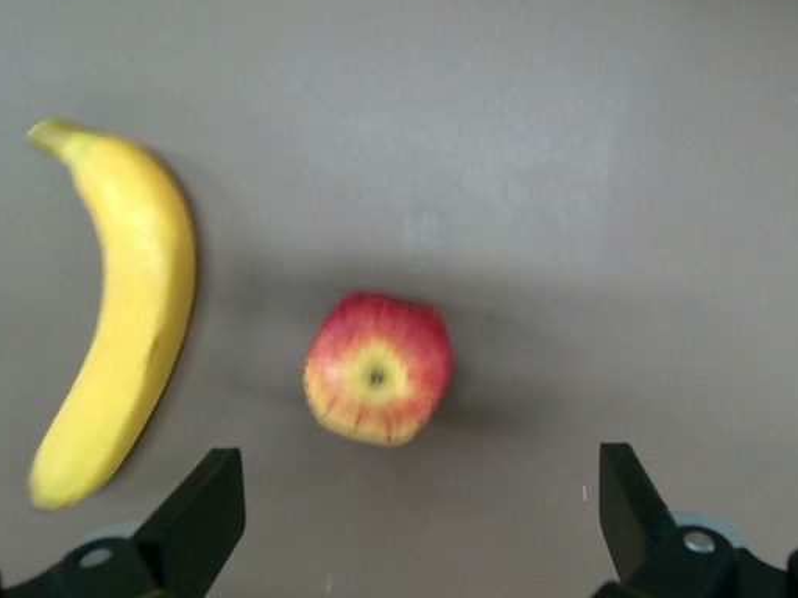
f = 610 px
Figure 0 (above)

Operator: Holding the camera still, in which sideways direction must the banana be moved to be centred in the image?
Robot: right
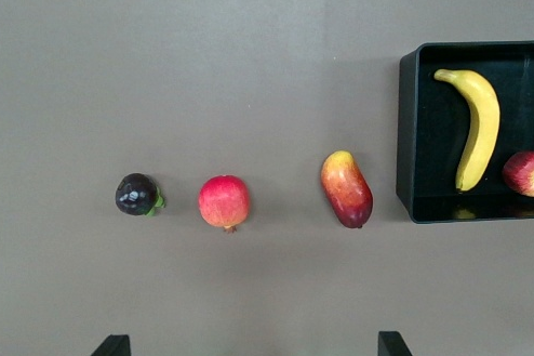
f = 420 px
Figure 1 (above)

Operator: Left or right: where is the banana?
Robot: right
